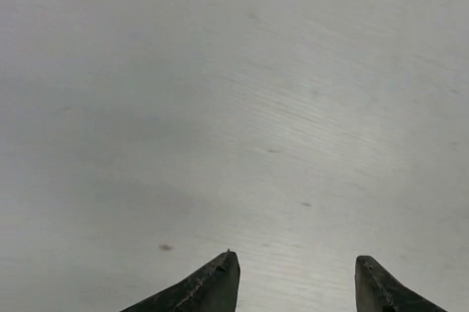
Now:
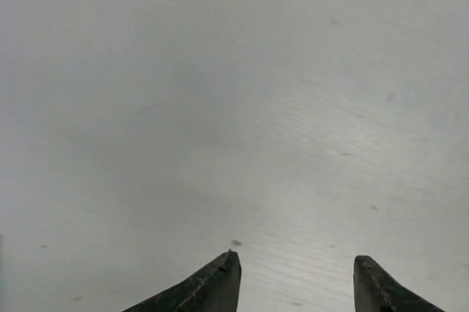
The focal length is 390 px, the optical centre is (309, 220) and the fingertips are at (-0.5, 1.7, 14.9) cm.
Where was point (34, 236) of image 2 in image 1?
out of view
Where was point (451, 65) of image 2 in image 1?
[374, 58]
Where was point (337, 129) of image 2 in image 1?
[263, 126]
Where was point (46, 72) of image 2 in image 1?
out of view
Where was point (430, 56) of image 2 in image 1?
[353, 49]
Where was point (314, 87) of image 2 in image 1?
[236, 83]
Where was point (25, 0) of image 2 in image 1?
out of view
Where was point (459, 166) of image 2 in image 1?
[389, 158]
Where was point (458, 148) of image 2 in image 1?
[386, 141]
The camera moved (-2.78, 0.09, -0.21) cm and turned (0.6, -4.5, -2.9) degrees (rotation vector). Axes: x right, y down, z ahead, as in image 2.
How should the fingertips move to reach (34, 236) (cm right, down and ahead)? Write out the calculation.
In image 1: out of view, so can't triangulate
Depth by eye ≈ 26.0 cm
Right of the camera ≈ -18.6 cm
Down from the camera ≈ 1.1 cm
Offset = (right, down, depth) − fingertips = (-18.6, 1.1, 26.0) − (-0.5, 1.7, 14.9) = (-18.1, -0.6, 11.1) cm
Between the fingers? no
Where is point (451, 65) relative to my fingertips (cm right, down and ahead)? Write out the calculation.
In image 1: (374, 58)
Lens distortion: small
Corrected for the turn = (374, 58) rotated by (-0.6, 4.5, 2.9) degrees = (414, 64)
Disparity in x = 414 − 451 = -37 px
Pixels from centre = 414 − 309 = 105 px
Depth = (focal length × move right − pixels from centre × move ahead) / disparity = (390 × (-2.78) − 105 × (-0.21)) / (-37) = (-1084.2 − (-22.05)) / (-37) = -1062.15 / (-37) = 28.7 cm
Right of the camera ≈ 10.6 cm
Down from the camera ≈ -11.5 cm
Offset = (right, down, depth) − fingertips = (10.6, -11.5, 28.7) − (-0.5, 1.7, 14.9) = (11.1, -13.2, 13.8) cm
Between the fingers? no
